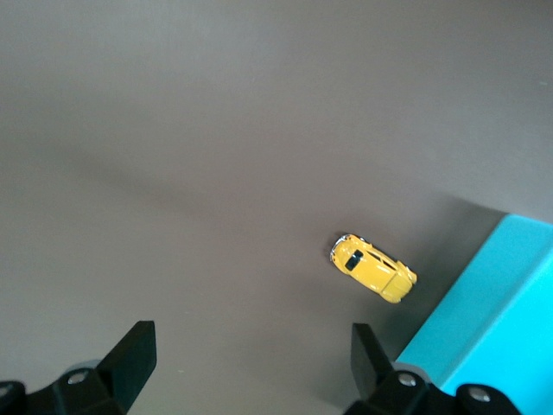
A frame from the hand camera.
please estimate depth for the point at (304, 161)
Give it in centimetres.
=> Estimated at 39.0 centimetres.
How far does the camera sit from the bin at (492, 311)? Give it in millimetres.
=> Maybe 316 millimetres.
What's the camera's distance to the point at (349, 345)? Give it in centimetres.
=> 44.7 centimetres.
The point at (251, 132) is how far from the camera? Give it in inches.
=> 15.1 inches.
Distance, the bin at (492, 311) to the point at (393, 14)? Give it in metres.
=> It comes to 0.315 metres.
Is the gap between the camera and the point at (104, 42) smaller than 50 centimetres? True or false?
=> true
